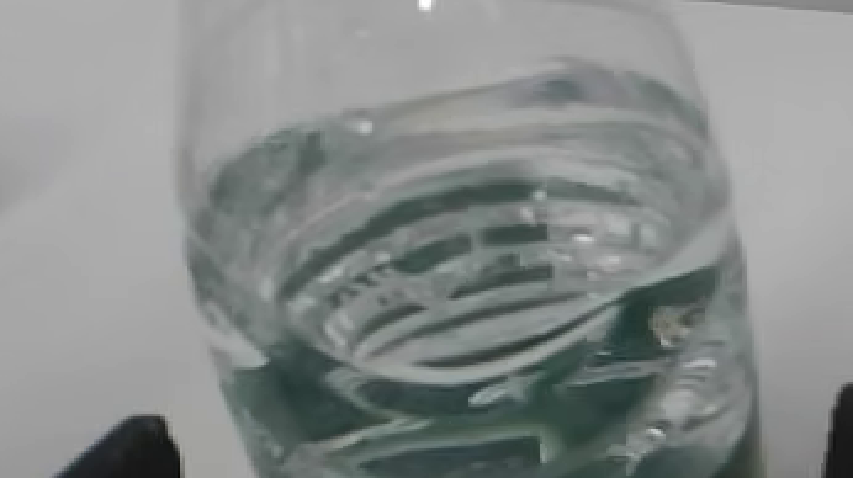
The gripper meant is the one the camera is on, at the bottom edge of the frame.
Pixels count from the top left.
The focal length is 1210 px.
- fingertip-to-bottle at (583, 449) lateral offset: right 0.8 cm
